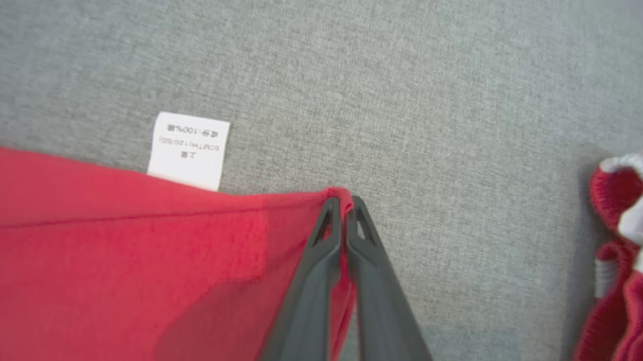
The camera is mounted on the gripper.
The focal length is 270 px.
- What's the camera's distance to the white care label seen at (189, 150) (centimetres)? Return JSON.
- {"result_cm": 10.4}
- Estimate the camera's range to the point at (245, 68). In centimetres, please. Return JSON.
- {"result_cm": 11.1}
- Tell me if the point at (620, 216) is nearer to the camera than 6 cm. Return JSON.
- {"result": false}
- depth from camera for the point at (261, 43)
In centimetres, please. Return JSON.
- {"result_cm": 11.4}
